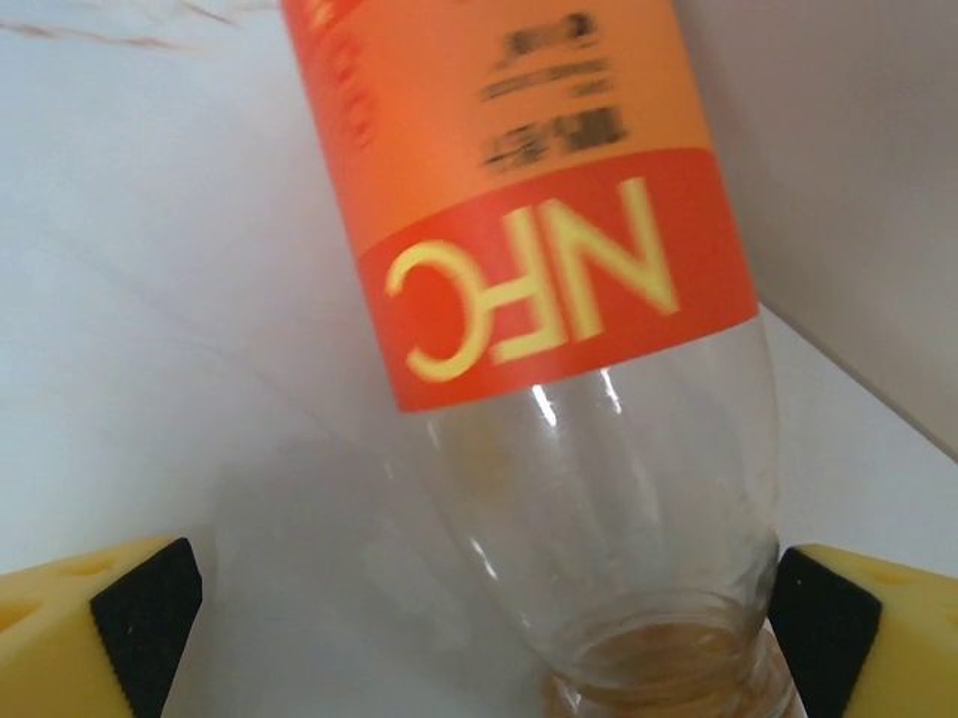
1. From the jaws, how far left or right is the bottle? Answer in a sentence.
In the left-right direction, the bottle is displaced from the claw by 4 millimeters to the right.
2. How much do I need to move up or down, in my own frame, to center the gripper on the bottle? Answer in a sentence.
According to the wrist camera, the bottle sits relative to the claw's center line at 62 millimeters up.
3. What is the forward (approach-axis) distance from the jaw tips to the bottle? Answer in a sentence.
Only counting the approach direction, the bottle is forward of the fingertip plane by 15 millimeters.
